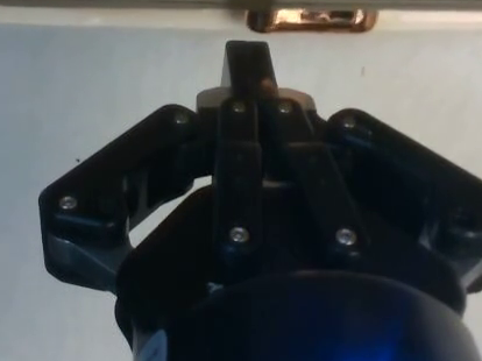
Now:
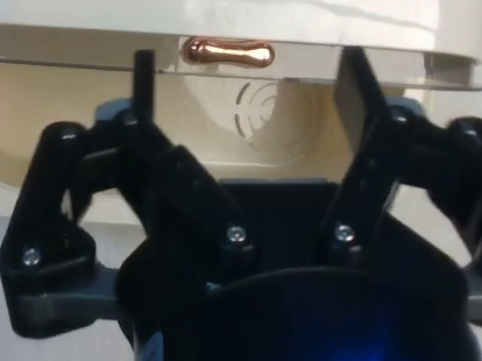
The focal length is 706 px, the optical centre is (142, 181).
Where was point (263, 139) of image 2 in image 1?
out of view
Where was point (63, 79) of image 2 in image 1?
out of view
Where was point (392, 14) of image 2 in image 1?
out of view
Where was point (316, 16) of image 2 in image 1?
out of view
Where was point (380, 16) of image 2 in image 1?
out of view
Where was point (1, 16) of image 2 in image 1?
out of view
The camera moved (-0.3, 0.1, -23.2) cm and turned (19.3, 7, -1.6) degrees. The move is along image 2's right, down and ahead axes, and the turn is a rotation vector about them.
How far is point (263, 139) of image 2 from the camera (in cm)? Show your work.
Same point in image 1: out of view, so can't triangulate
Depth by eye ≈ 61.9 cm
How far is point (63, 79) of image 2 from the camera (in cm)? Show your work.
Same point in image 1: out of view, so can't triangulate
Depth by eye ≈ 62.3 cm
